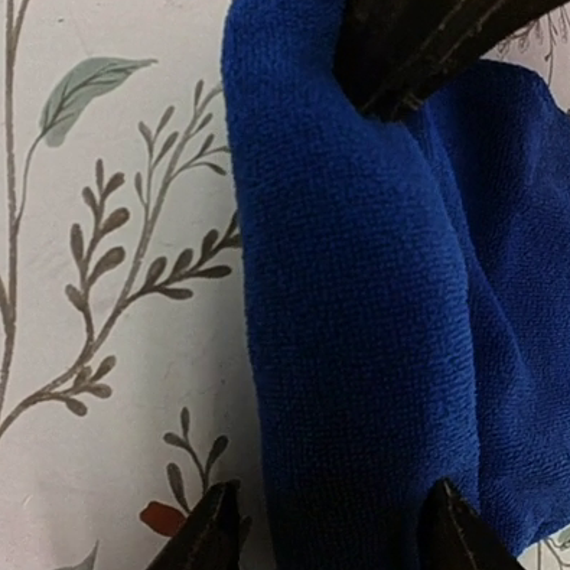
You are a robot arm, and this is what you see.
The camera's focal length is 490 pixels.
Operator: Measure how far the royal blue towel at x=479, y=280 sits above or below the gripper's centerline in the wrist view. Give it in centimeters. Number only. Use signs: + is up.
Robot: 3.5
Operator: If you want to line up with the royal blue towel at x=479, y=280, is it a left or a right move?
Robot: right
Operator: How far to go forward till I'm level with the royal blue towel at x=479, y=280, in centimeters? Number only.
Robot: 3.2
